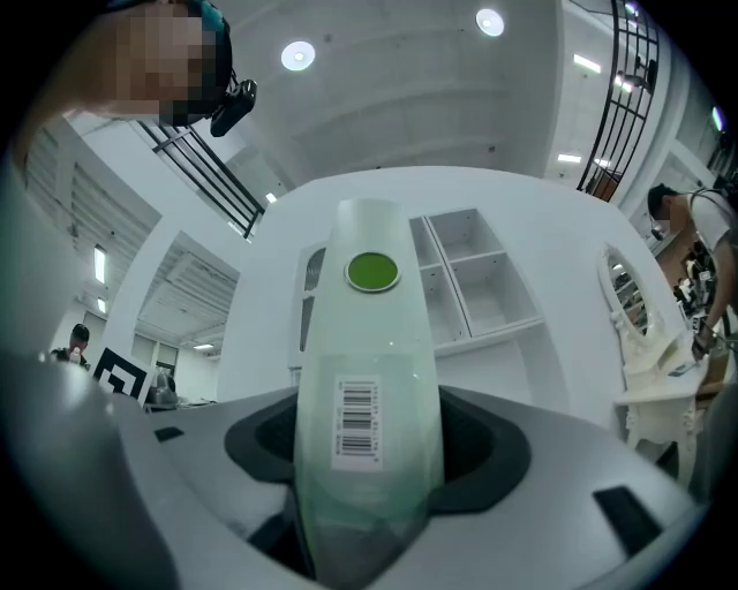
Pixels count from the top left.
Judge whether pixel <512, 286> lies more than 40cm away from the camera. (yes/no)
yes
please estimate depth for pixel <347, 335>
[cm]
9
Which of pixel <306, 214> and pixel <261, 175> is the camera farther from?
pixel <261, 175>
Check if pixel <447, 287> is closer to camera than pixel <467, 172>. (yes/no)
yes
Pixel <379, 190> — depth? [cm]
147
